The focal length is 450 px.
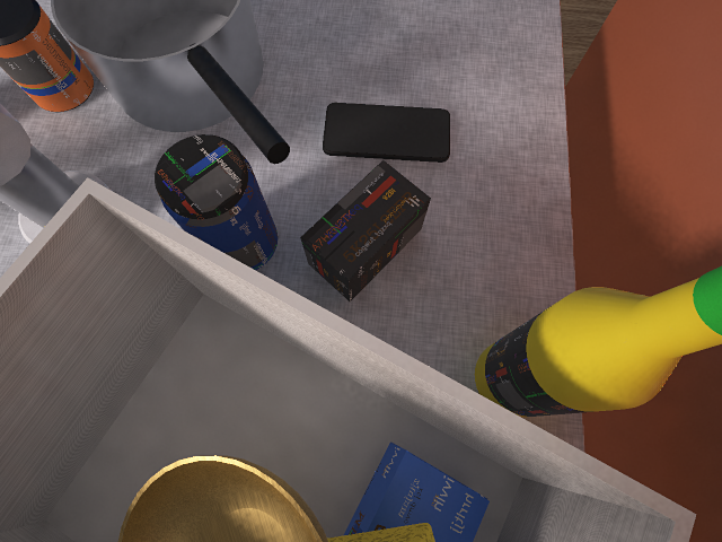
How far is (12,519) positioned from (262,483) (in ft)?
0.763

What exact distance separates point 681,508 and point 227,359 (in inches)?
14.84

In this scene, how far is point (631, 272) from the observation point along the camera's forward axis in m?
0.551

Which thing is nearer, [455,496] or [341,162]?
[455,496]

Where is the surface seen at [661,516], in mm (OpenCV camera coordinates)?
(150, 123, 227)

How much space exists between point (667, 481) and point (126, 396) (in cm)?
53.7

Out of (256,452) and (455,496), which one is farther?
(256,452)

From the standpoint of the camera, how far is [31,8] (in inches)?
18.56

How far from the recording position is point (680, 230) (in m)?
0.468

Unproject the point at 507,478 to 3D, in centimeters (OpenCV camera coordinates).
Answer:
(13.6, 19.3, 42.4)

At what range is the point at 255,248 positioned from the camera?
44.7 cm

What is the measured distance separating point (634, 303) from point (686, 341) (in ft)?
0.128

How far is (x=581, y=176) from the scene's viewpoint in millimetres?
717

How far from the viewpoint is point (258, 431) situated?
0.437 m

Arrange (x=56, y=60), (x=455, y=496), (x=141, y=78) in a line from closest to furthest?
(x=455, y=496) < (x=141, y=78) < (x=56, y=60)

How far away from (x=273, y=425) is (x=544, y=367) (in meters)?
0.265

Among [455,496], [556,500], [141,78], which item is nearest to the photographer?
[556,500]

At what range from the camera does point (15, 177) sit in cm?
38.6

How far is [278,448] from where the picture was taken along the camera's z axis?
1.416 feet

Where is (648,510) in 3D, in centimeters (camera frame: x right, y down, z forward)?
(14.7, 12.3, 23.3)

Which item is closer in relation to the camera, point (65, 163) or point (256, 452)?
point (256, 452)

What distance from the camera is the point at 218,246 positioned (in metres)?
0.413

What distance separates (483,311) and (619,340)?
0.796 ft
